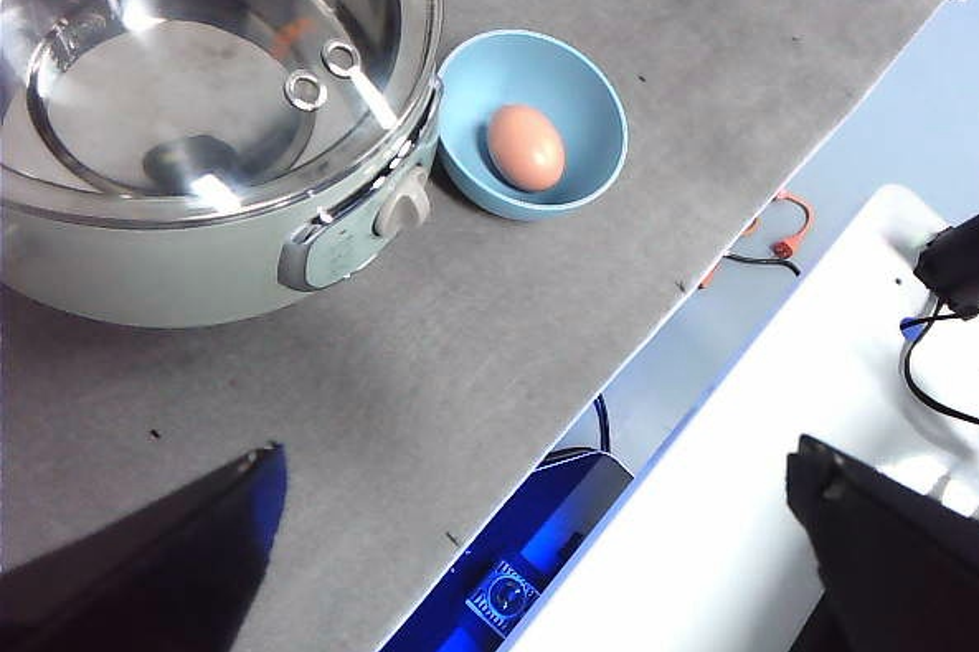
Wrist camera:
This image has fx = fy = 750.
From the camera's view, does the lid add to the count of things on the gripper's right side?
no

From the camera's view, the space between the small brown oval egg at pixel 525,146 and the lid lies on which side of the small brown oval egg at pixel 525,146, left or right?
left

